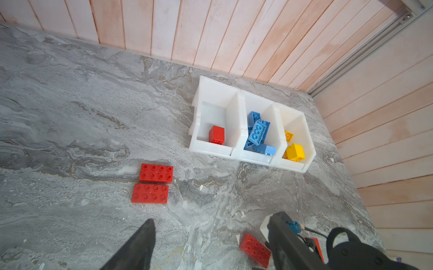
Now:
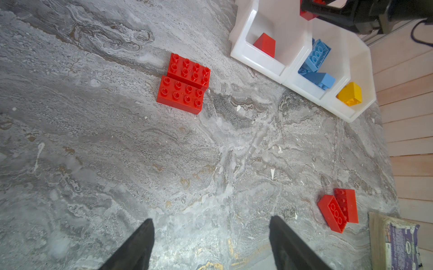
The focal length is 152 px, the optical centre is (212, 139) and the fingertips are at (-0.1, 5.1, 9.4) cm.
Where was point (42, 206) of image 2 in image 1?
out of view
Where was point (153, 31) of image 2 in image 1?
[129, 147]
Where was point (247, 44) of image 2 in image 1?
[199, 142]
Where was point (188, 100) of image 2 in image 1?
[155, 198]
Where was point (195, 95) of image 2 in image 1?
[161, 191]
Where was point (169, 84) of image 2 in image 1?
[140, 189]
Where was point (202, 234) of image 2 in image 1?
out of view
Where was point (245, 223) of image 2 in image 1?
out of view
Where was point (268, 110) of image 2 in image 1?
[228, 181]
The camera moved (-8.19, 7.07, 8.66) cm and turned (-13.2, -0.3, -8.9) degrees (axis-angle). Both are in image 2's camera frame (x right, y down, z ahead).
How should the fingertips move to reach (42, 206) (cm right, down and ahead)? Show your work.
Same point in image 1: out of view, so can't triangulate
Estimated depth ~ 15.5 cm
Right of the camera ~ -17.4 cm
Down from the camera ~ 6.4 cm
From the fingertips = (right, down, depth) - fingertips = (-17.4, 6.4, 15.5) - (-0.1, 5.1, 9.4) = (-17.3, 1.3, 6.1) cm
Is that point where the fingertips would close? no
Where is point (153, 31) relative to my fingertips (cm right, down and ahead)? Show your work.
Same point in image 1: (129, 147)
Lens distortion: small, but non-square pixels can throw off triangulation
Estimated depth ~ 23.7 cm
Right of the camera ~ -9.2 cm
Down from the camera ~ -15.8 cm
From the fingertips = (right, down, depth) - fingertips = (-9.2, -15.8, 23.7) - (-0.1, 5.1, 9.4) = (-9.1, -20.9, 14.3) cm
Is that point where the fingertips would close? no
